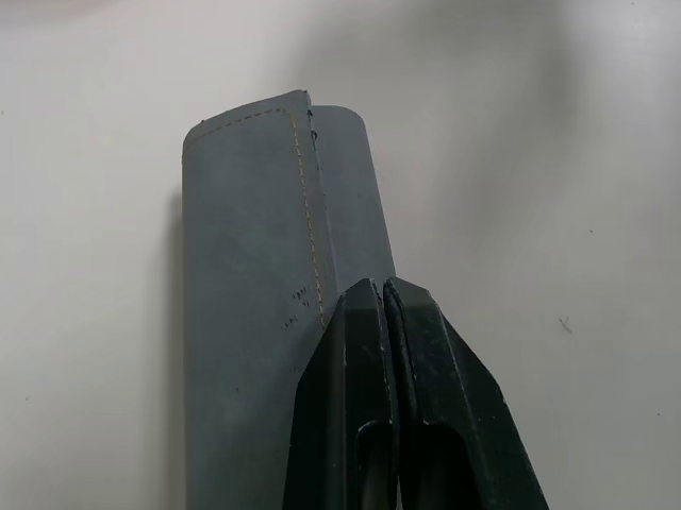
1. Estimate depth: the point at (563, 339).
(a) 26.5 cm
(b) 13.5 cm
b
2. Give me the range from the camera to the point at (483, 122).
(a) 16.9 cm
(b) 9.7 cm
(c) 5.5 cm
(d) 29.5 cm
a
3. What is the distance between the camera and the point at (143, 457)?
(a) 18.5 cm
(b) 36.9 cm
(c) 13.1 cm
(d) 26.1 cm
c
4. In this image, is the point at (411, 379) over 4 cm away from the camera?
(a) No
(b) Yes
b
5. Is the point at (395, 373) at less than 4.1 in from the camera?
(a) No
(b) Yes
b
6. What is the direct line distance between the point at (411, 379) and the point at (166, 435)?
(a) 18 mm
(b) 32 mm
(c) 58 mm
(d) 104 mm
d
